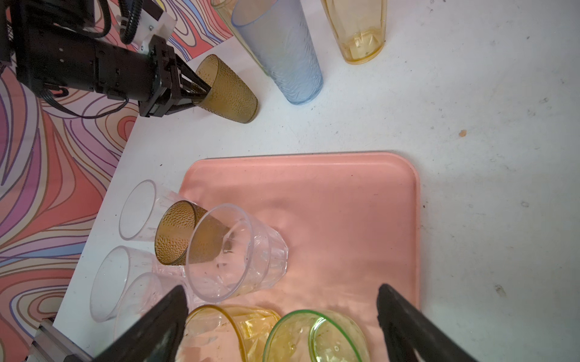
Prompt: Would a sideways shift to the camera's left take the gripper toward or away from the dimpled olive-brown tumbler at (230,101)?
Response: toward

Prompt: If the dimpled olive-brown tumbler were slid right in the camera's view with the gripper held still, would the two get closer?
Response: yes

